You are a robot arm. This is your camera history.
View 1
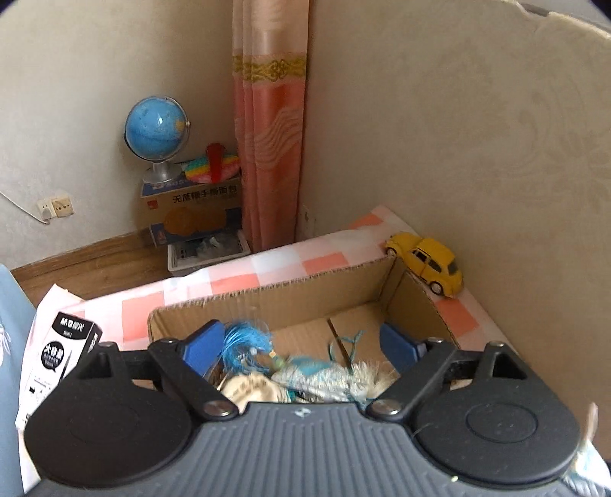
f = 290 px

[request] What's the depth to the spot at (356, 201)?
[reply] 55.5 cm
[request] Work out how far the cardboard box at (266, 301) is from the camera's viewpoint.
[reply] 23.9 cm
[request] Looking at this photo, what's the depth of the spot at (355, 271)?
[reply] 25.5 cm
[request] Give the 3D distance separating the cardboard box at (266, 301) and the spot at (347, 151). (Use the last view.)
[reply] 41.1 cm
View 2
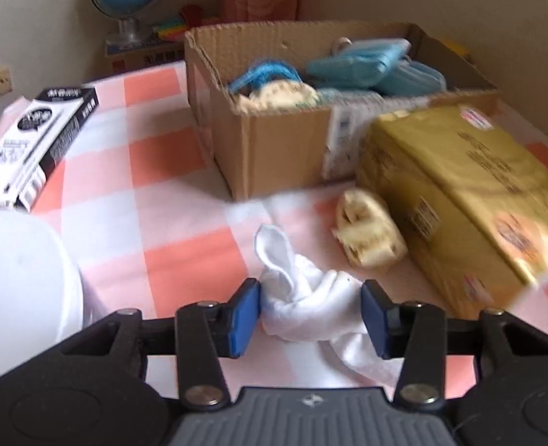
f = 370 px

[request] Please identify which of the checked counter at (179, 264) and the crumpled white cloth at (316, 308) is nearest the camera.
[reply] the crumpled white cloth
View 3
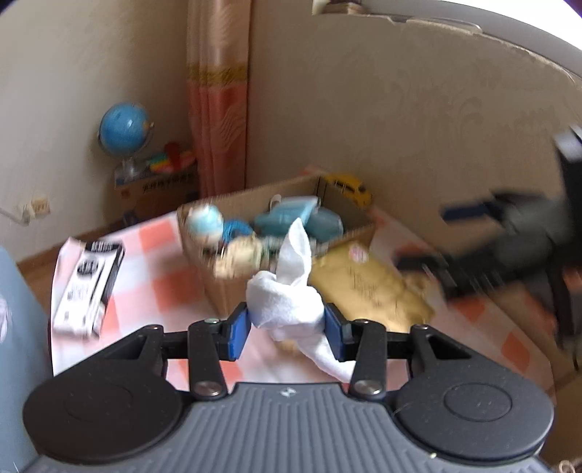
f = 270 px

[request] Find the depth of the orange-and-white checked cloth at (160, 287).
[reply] 31.8 cm
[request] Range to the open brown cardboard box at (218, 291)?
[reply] 25.7 cm
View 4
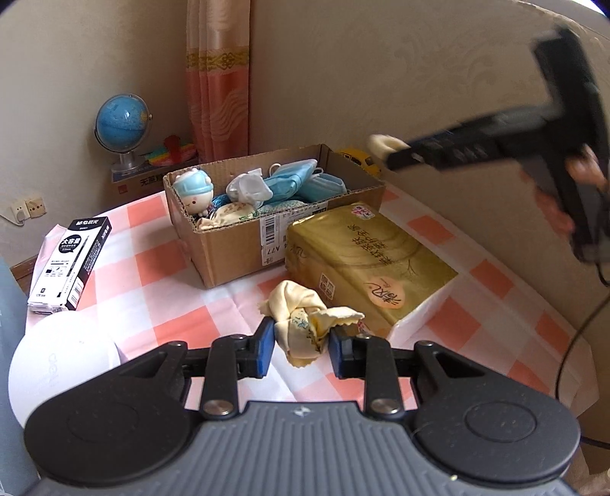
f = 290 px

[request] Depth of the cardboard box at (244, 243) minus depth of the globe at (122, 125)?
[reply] -48.2 cm
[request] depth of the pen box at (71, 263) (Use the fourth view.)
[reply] 24.9 cm
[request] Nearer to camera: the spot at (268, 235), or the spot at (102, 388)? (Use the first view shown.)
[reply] the spot at (102, 388)
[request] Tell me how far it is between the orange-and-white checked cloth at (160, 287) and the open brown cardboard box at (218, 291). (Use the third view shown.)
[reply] 11.4 cm
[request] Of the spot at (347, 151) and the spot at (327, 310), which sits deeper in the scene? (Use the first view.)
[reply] the spot at (347, 151)
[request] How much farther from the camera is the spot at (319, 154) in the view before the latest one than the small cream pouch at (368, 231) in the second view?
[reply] 42.4 cm
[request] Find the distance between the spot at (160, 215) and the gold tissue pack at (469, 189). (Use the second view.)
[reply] 18.3 cm
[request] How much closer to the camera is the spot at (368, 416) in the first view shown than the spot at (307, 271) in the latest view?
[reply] 19.4 cm
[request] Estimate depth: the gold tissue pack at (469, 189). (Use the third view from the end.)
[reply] 16.5 cm
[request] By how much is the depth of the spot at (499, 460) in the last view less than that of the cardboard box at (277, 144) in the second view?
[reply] 17.0 cm
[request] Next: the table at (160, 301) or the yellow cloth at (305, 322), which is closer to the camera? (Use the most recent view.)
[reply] the yellow cloth
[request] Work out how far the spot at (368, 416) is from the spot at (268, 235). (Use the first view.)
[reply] 80.7 cm
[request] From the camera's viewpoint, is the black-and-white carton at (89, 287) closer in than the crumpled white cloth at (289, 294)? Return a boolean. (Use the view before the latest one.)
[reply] false
